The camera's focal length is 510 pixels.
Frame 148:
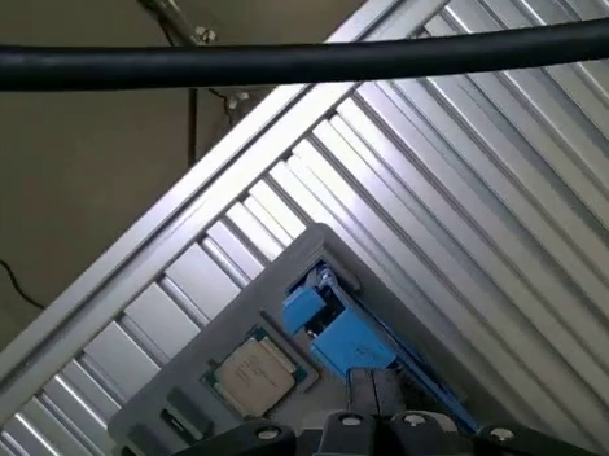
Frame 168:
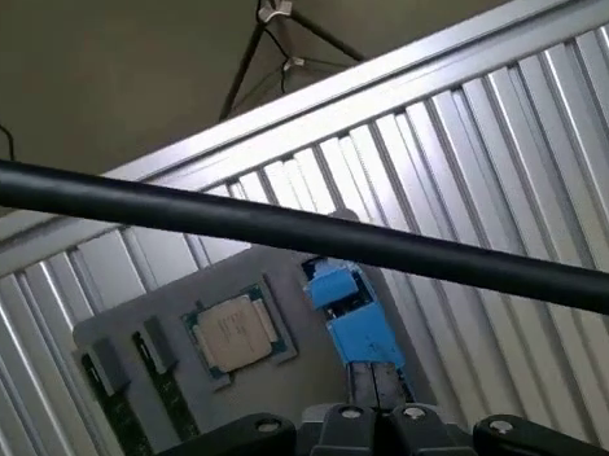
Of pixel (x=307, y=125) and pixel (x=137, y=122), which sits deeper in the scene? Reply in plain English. My answer is pixel (x=137, y=122).
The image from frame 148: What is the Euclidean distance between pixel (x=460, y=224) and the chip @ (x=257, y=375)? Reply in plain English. ~16.7 centimeters
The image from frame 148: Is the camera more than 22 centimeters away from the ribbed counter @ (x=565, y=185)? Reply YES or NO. YES
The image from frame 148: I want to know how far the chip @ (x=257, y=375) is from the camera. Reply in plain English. 32.7 centimeters.
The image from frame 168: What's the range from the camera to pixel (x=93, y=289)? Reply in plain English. About 35.3 centimeters.
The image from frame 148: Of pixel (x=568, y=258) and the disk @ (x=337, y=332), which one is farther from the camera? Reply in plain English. Pixel (x=568, y=258) is further away.
